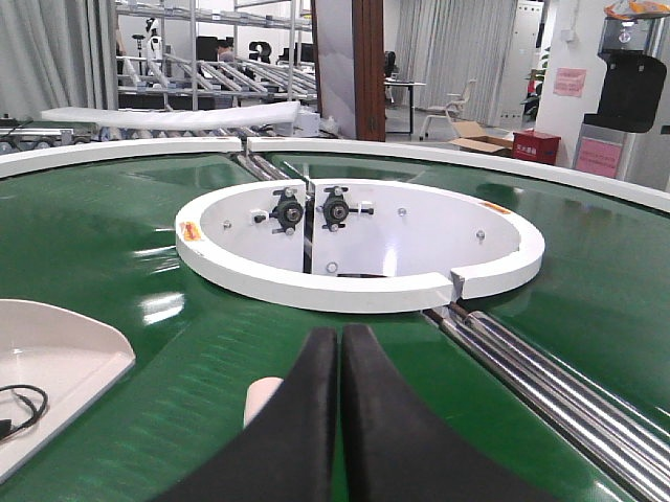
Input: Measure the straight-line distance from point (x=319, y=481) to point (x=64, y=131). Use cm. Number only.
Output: 198.8
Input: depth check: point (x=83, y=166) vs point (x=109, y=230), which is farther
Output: point (x=83, y=166)
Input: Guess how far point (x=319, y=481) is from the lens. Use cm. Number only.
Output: 6.7
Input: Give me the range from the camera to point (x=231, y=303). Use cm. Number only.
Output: 67.4
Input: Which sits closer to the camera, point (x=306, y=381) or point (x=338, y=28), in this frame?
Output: point (x=306, y=381)
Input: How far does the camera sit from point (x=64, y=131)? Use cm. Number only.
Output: 178.3
